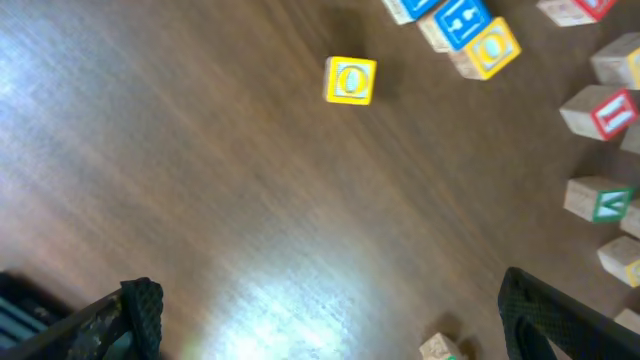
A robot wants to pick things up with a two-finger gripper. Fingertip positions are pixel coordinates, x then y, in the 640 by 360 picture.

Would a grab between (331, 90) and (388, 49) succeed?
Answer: No

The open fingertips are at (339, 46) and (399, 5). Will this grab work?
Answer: No

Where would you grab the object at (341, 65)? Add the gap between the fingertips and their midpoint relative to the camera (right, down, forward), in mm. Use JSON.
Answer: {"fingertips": [[310, 78], [379, 80]], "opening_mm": 53, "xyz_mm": [19, -76, 245]}

